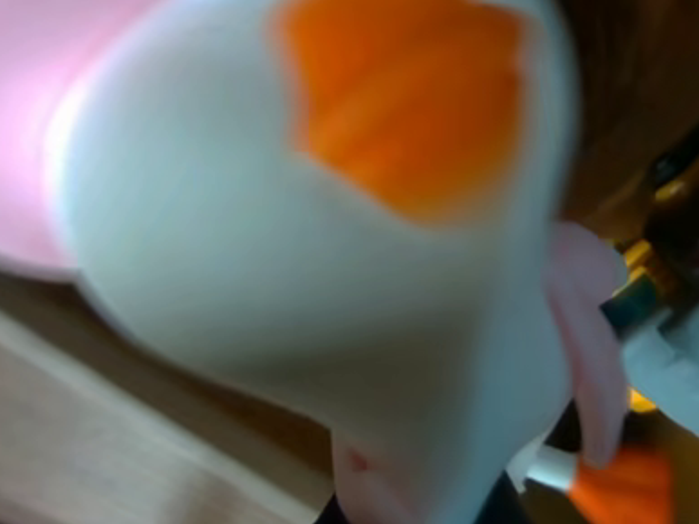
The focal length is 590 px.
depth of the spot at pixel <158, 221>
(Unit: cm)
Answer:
7.1 cm
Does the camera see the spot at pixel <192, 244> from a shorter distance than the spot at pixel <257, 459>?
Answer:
yes
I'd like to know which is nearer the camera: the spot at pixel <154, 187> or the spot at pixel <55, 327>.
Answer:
the spot at pixel <154, 187>
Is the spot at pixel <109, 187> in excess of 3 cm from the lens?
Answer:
yes
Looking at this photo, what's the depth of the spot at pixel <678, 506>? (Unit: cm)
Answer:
15.3 cm
